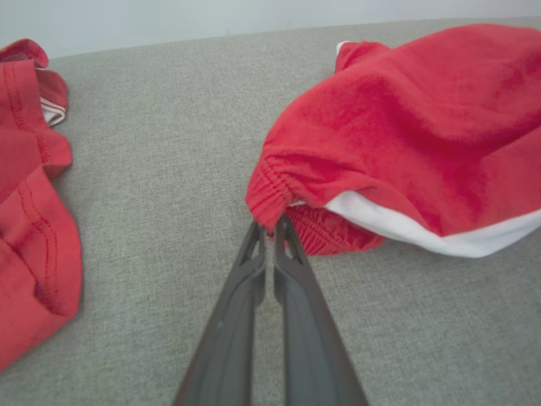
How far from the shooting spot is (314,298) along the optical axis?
0.068m

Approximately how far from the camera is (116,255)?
0.138 metres

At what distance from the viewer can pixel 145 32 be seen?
1.328 feet

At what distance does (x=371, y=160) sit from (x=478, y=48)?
0.088 m

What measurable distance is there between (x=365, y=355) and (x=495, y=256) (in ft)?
0.296

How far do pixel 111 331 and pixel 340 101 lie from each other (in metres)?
0.138

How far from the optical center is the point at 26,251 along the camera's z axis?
0.444 ft

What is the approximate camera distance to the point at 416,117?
0.115 m

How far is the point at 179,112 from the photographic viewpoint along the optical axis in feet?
0.653

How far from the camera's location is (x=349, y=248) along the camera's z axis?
139 mm

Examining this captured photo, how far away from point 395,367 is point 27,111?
0.255 m

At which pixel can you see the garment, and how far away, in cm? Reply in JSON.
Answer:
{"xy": [430, 130], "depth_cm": 11.7}

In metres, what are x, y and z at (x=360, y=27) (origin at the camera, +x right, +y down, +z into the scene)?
(0.104, -0.205, 0.313)

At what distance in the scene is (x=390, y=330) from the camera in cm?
12.6

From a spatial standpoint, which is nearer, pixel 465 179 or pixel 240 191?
pixel 465 179

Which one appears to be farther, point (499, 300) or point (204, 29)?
point (204, 29)

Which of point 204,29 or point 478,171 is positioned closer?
point 478,171

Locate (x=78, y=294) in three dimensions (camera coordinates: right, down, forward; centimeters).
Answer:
(-8.8, 4.2, 12.3)
